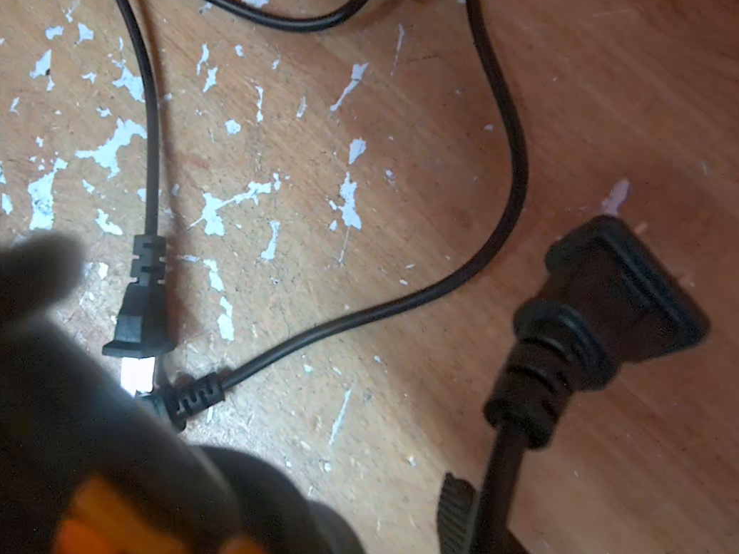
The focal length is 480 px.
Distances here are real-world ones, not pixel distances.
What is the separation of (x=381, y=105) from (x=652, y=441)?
144 mm

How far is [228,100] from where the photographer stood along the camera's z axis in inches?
7.31

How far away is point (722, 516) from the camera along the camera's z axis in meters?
0.184

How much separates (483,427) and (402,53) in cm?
13.3

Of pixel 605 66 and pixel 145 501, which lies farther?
pixel 605 66

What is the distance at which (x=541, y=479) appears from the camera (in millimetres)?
185

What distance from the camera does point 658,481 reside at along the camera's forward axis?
0.184 m

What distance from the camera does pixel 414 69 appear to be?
0.184 m

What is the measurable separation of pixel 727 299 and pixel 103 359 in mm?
230

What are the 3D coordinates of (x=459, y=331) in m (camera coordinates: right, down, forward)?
(0.030, 0.018, 0.185)

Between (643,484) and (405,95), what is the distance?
0.493 ft

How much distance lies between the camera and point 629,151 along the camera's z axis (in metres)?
0.183

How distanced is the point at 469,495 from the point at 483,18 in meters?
0.157

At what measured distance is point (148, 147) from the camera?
0.179 meters

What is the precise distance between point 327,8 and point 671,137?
0.434 feet

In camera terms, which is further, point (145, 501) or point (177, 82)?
point (177, 82)

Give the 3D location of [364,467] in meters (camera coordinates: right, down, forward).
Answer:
(-0.004, 0.065, 0.186)

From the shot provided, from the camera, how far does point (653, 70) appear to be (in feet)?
0.600

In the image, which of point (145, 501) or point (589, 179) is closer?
point (145, 501)

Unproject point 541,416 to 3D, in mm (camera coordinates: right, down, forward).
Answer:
(33, 25, 105)

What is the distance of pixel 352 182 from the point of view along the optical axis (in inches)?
7.28
